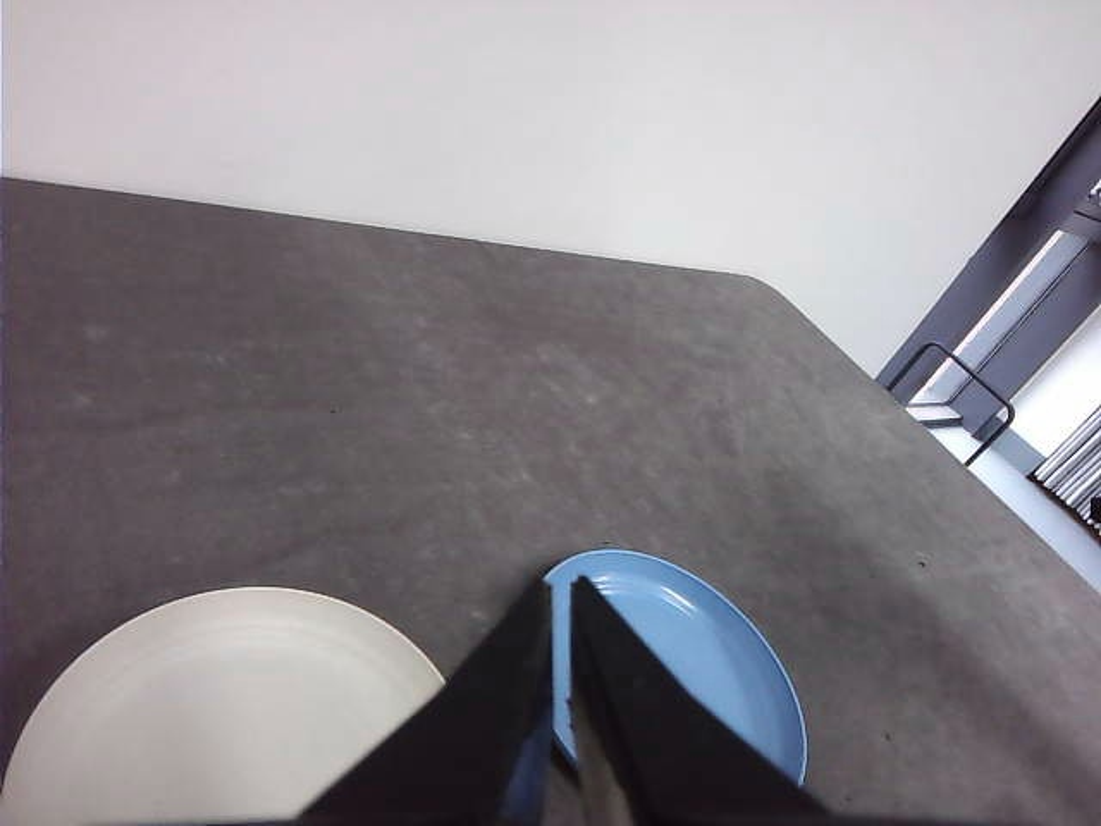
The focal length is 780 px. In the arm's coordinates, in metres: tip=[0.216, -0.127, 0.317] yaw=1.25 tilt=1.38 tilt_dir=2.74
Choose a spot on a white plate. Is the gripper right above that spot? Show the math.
White plate: at (215, 699)
Going straight down, the gripper lands: below the picture
Error right in the picture ≈ -0.072 m
Error up in the picture ≈ 0.169 m
Picture right, in the arm's axes = (cos(yaw), sin(yaw)) = (cos(1.25), sin(1.25)) = (0.315, 0.949)
Picture up, in the arm's axes = (-sin(yaw), cos(yaw)) = (-0.949, 0.315)
Move = error right × picture right + error up × picture up = -0.072 × (0.315, 0.949) + 0.169 × (-0.949, 0.315) = (-0.183, -0.015) m
New position = tip + move = (0.216, -0.127) + (-0.183, -0.015) = (0.033, -0.142) m
Length of the move = √((-0.183)² + (-0.015)²) = 0.184 m
Lined up (within 0.02 m)? 0.184 ≥ 0.02, so no
